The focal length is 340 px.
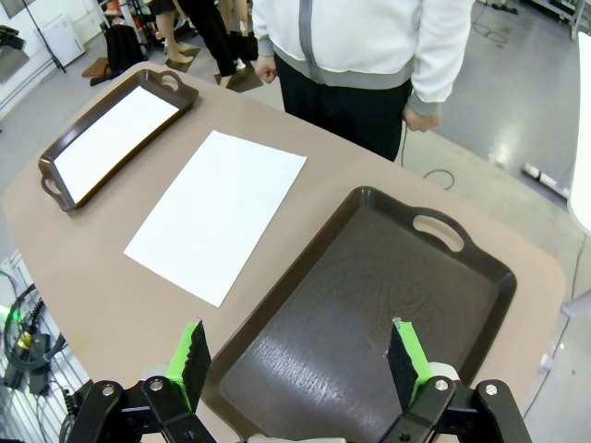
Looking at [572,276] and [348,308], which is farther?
[572,276]

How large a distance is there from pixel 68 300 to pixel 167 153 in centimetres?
32.4

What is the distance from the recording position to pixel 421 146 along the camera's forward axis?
1.66m

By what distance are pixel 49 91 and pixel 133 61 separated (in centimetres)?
113.3

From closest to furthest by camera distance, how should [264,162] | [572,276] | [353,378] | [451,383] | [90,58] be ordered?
[451,383] → [353,378] → [264,162] → [572,276] → [90,58]

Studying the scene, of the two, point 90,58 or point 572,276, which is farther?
point 90,58

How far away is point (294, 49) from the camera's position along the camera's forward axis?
55.8 cm

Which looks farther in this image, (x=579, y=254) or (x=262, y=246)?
(x=579, y=254)

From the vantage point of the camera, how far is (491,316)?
379 mm

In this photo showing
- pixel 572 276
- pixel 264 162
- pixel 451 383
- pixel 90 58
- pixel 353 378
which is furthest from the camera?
pixel 90 58

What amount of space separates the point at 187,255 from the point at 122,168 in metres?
0.24

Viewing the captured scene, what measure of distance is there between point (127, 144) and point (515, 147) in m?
1.83

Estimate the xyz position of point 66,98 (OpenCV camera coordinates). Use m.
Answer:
(-1.899, -1.132, 2.251)

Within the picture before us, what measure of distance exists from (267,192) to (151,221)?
20.2 centimetres

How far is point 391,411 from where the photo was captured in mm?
358

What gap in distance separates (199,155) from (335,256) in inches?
12.03

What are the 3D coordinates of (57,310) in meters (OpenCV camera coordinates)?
(-0.403, 0.137, 0.476)

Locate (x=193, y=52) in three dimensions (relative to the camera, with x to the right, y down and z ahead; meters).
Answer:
(-0.708, -1.317, 2.163)

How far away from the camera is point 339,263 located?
0.47m

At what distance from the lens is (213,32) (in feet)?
5.22

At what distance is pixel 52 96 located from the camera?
2.37 m

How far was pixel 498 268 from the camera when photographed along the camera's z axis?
398 mm

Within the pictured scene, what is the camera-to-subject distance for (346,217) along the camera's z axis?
487 mm
